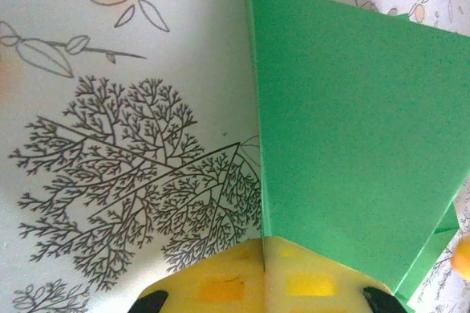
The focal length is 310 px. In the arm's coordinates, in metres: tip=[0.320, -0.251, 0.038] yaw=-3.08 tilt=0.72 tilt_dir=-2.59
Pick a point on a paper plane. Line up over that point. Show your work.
Paper plane: pixel (361, 140)
Where the gripper would land: (228, 230)
Offset right in the picture ≈ 0.034 m
Offset up in the picture ≈ 0.032 m
Picture right, in the arm's axes = (cos(yaw), sin(yaw)) = (cos(-3.08), sin(-3.08)) = (-0.998, -0.062)
Picture up, in the arm's axes = (-sin(yaw), cos(yaw)) = (0.062, -0.998)
Move = offset right · picture right + offset up · picture up = 0.034 · (-0.998, -0.062) + 0.032 · (0.062, -0.998) = (-0.032, -0.034) m
Goal = tip + move = (0.320, -0.251) + (-0.032, -0.034) = (0.288, -0.285) m
Distance to move = √((-0.032)² + (-0.034)²) = 0.047 m
Lined up before moving (within 0.02 m)? 0.047 ≥ 0.02, so no
